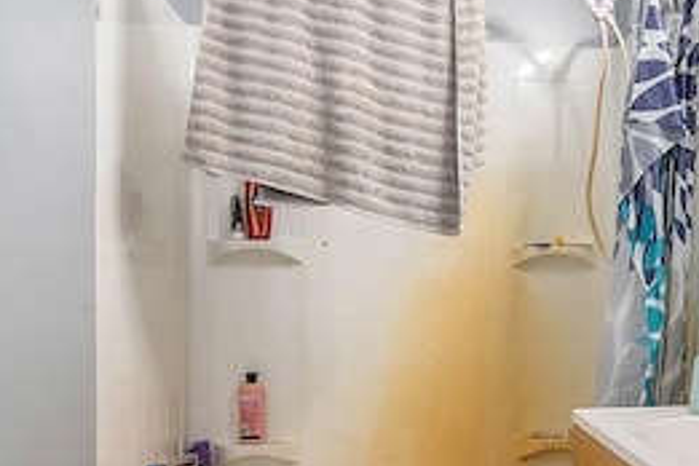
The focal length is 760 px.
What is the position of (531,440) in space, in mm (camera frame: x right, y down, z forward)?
(592, 670, 2348)

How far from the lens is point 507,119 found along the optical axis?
8.07 feet

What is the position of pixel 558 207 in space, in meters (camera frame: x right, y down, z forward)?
(0.70, -0.08, 2.45)

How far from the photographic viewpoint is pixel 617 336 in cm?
168

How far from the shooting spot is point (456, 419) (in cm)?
241

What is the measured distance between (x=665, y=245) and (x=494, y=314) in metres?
0.88

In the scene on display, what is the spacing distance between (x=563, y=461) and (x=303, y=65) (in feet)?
4.88

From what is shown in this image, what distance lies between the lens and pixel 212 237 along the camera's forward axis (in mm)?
2487

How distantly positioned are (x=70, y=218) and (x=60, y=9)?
39cm

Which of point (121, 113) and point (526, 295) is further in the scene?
point (526, 295)

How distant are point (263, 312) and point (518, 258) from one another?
827mm

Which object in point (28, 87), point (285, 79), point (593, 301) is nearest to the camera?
point (28, 87)

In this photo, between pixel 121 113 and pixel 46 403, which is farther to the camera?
pixel 121 113

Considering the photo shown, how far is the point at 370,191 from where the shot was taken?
5.57 ft

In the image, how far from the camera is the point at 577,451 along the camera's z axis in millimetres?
1518

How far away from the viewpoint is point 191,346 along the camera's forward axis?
8.09 ft

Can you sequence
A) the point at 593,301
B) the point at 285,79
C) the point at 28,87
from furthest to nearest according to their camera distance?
the point at 593,301 → the point at 285,79 → the point at 28,87

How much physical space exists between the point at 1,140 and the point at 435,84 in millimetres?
849

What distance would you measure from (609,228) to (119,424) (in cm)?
156

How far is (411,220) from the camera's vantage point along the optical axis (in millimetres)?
1695

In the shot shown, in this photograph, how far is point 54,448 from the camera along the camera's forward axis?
1.47 m

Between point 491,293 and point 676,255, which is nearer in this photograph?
point 676,255

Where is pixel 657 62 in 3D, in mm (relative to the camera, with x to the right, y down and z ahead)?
(688, -376, 1632)
